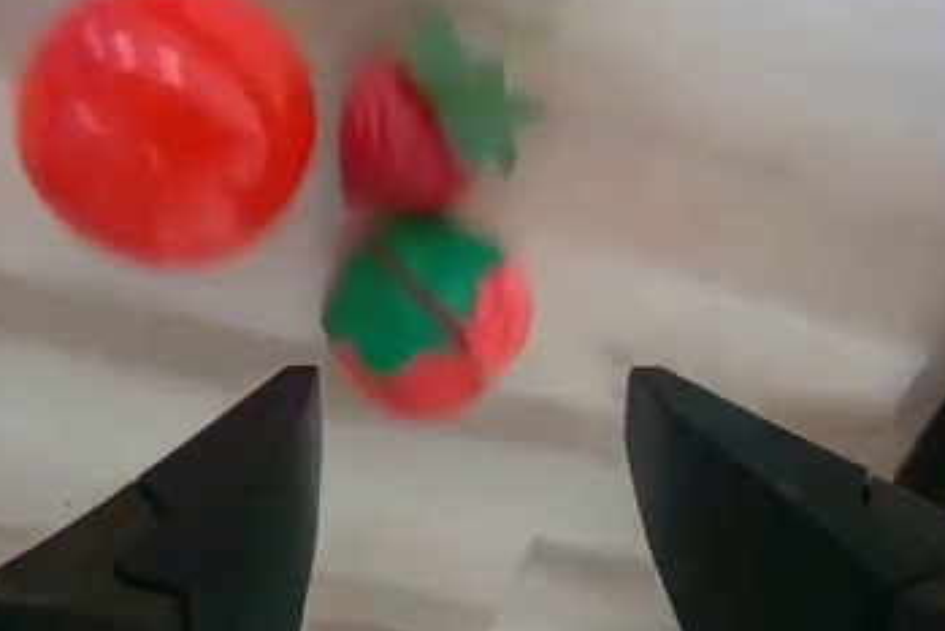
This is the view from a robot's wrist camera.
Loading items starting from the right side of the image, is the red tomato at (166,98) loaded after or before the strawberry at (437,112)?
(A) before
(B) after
(B) after
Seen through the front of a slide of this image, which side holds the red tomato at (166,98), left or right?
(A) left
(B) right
(A) left
